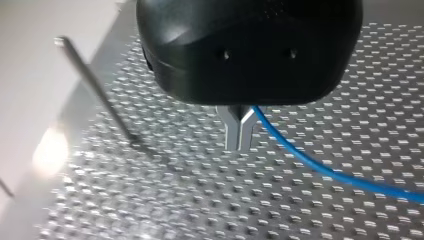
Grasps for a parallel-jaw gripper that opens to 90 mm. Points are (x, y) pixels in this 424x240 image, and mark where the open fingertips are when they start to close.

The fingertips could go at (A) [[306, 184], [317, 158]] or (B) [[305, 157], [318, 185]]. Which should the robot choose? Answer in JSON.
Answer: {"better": "A", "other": "finger_hits_object"}

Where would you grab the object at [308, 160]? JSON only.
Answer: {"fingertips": [[304, 182], [316, 157]]}

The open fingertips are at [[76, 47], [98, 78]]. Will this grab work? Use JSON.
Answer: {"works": true}

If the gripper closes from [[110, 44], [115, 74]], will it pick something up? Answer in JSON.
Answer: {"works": false, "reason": "misses"}

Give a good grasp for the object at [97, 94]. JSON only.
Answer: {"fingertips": [[79, 82], [81, 50]]}

